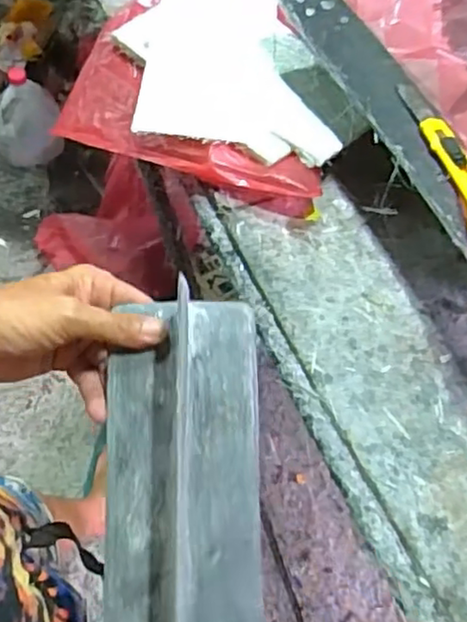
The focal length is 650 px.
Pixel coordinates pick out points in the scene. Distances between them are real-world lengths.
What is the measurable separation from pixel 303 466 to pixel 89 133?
2.735 feet

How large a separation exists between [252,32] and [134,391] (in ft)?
1.859

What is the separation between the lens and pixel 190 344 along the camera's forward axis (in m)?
0.390

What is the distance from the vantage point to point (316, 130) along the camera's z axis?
727 millimetres

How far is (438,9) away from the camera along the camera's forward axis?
0.689 metres

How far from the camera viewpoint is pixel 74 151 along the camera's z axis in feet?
5.207

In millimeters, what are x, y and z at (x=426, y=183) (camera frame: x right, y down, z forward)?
(181, -121, 630)

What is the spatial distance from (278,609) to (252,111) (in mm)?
922

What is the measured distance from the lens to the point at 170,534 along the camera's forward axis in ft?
1.212

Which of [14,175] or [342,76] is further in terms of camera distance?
[14,175]

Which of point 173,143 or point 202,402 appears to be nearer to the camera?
point 202,402

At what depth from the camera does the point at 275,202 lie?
29.26 inches

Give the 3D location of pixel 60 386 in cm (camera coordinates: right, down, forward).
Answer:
(-37.0, 16.2, 138.1)

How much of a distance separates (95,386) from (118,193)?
1.176 m

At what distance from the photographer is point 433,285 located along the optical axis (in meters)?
0.718

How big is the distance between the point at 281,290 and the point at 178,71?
11.93 inches

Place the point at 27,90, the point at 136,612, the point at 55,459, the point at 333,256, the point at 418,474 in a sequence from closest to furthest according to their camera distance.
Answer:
the point at 136,612
the point at 418,474
the point at 333,256
the point at 55,459
the point at 27,90

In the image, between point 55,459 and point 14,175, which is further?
point 14,175

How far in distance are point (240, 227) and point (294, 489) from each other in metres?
0.772

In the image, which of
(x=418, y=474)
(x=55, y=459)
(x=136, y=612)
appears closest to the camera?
(x=136, y=612)

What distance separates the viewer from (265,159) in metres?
0.720

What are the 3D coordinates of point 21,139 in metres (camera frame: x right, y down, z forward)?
(-0.509, -0.414, 1.540)

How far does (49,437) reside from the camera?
4.414 feet
